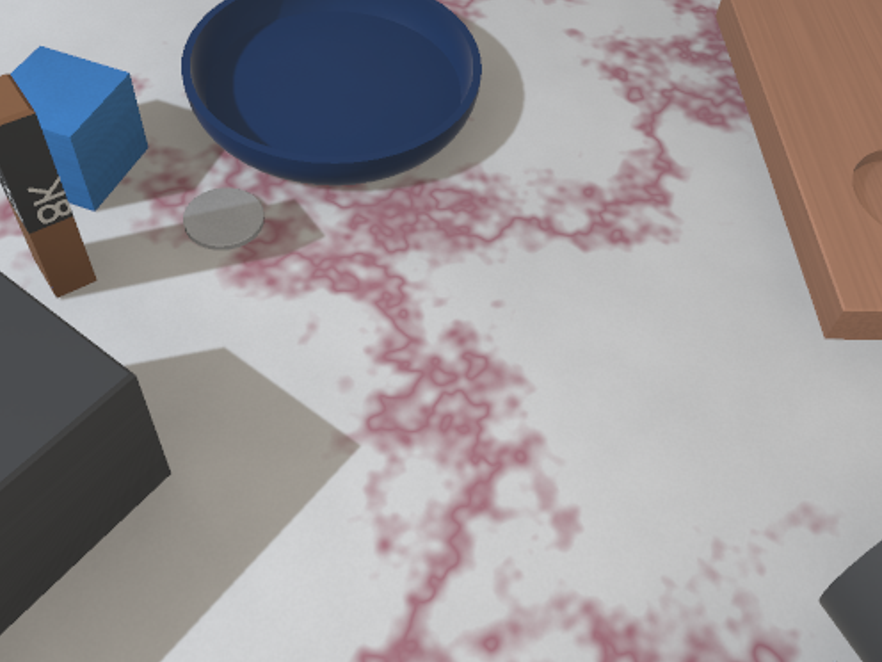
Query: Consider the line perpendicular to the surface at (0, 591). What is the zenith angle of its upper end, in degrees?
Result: roughly 90 degrees
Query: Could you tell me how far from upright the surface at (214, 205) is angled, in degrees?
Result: roughly 90 degrees
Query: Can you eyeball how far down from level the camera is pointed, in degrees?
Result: roughly 54 degrees
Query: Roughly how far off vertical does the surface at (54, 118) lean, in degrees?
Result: roughly 90 degrees
